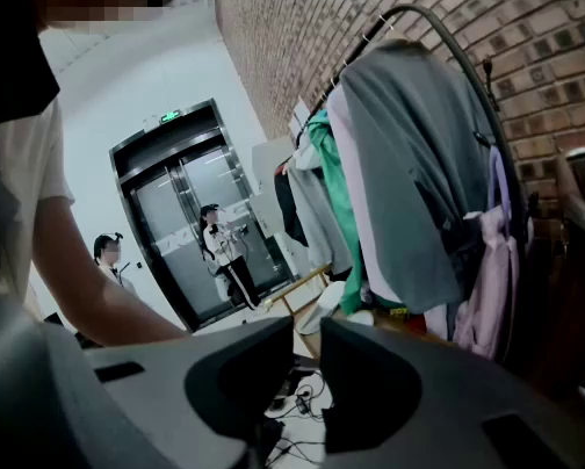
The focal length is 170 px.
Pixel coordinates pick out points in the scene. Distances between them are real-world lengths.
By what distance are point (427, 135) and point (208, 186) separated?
297.7cm

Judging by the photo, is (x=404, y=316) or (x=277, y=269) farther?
(x=277, y=269)

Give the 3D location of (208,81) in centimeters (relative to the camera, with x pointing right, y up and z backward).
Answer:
(-152.5, 260.8, -230.4)

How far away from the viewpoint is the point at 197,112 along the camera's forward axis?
7.779 ft

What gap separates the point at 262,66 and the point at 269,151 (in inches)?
38.93

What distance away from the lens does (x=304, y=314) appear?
765 mm

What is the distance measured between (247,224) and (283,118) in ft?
5.487

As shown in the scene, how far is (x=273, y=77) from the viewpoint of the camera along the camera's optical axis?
1.361 meters

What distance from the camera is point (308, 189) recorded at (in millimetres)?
835

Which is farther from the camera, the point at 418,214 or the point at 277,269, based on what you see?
the point at 277,269

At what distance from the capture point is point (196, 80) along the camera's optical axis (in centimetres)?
225.5

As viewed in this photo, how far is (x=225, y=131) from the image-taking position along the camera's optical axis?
249.2cm

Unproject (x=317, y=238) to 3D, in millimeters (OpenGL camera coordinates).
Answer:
(126, -21, -881)

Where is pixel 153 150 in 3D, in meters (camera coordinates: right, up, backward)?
(-2.332, 1.357, -2.352)

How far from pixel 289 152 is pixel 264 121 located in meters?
1.044

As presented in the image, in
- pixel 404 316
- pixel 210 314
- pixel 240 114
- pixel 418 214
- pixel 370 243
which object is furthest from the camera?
pixel 210 314

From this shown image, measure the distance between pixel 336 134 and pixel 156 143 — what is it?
3.386 metres

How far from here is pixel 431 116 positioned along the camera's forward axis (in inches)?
9.72

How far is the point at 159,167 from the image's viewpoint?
245.3 cm

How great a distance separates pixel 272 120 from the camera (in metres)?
1.974

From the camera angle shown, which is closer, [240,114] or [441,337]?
[441,337]

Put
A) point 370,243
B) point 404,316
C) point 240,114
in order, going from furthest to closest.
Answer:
1. point 240,114
2. point 404,316
3. point 370,243

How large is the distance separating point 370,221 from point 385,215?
0.037 meters
